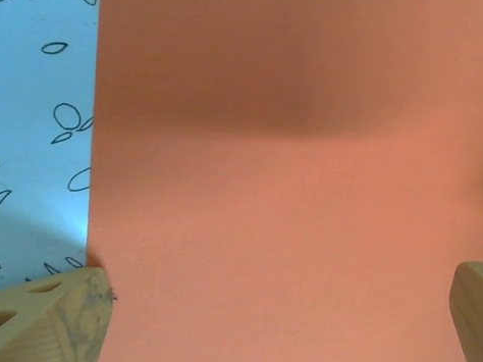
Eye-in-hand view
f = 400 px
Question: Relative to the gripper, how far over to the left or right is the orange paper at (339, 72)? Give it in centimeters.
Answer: right: 1.6 centimeters

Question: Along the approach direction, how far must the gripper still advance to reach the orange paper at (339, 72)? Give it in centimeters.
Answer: 3.7 centimeters

